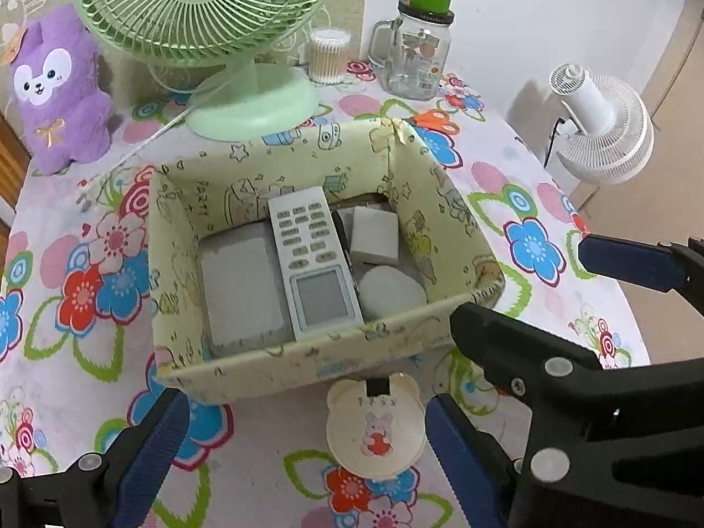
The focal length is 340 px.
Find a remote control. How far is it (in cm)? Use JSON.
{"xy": [318, 280], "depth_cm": 22.2}
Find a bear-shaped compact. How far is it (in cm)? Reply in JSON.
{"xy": [376, 437], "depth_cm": 22.2}
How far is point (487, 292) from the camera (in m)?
0.166
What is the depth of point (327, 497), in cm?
21.3
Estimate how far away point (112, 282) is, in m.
0.281
